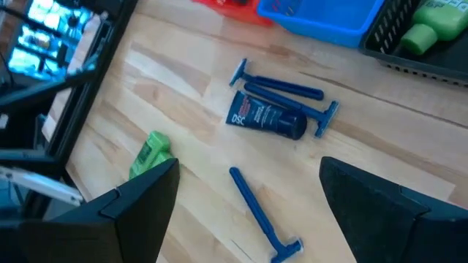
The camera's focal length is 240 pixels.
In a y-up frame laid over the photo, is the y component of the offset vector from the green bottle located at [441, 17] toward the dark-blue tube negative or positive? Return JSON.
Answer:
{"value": "negative"}
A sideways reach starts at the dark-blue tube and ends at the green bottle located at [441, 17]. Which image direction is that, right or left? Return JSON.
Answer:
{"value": "right"}
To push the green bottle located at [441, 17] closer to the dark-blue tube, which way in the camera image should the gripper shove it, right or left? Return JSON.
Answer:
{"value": "left"}
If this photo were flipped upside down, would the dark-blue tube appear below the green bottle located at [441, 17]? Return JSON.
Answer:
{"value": "no"}
